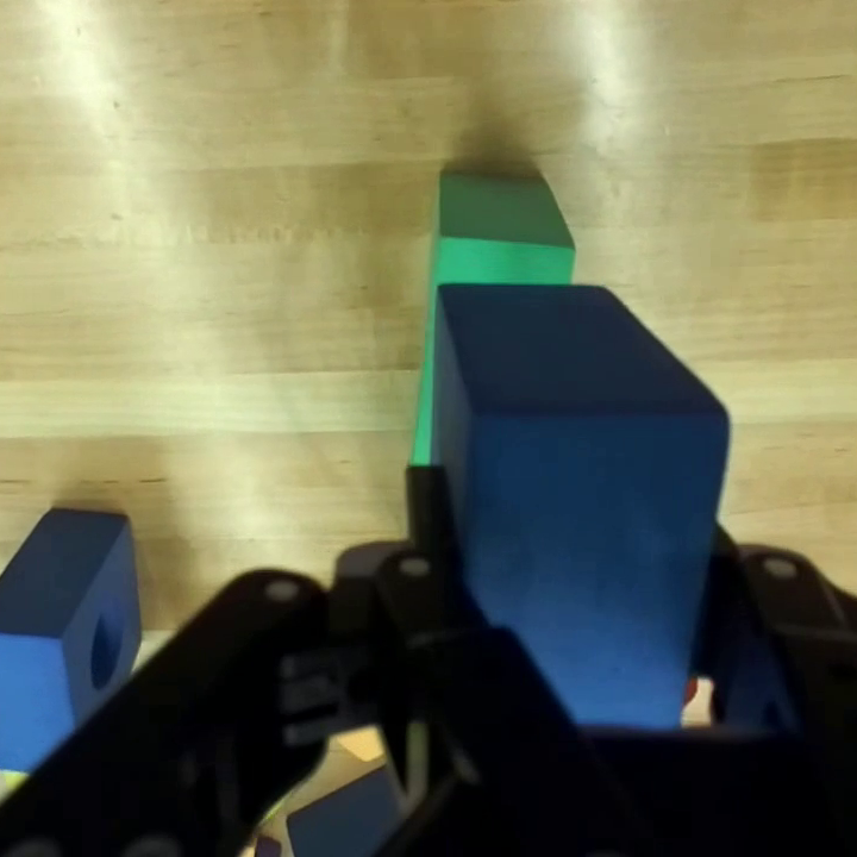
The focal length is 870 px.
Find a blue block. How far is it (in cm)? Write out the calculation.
Location: (580, 420)
Endpoints: (452, 503), (716, 509)
Span in pixels = sqrt((716 - 452)^2 + (509 - 503)^2) = 264 px
Real span: about 3.9 cm
Depth = focal length * real span / span in pixels = 870 * 3.9 / 264 = 12.9 cm
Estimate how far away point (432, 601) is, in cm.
11.6
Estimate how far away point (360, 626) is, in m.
0.12
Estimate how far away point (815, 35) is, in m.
0.27
